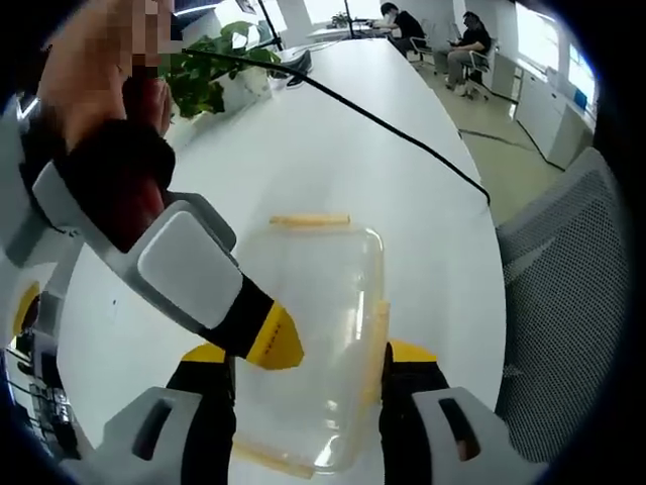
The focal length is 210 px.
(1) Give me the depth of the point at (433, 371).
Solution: 70 millimetres
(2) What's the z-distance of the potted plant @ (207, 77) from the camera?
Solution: 349 millimetres
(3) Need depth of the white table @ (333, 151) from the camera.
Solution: 300 millimetres
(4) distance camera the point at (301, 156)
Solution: 311 millimetres
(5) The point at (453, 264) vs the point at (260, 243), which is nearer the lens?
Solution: the point at (453, 264)
